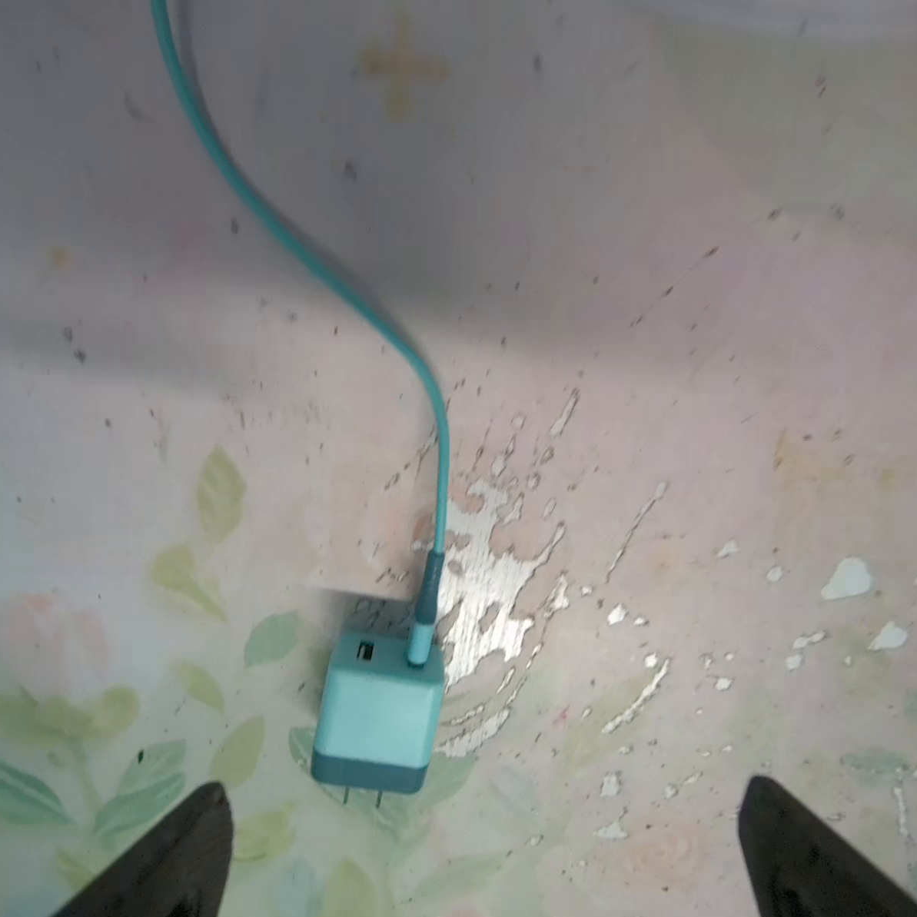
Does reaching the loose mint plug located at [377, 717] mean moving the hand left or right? Left
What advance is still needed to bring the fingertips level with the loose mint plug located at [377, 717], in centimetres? Approximately 6.0 cm
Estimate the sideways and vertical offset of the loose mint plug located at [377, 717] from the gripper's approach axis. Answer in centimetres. Left 3.6 cm and down 5.1 cm
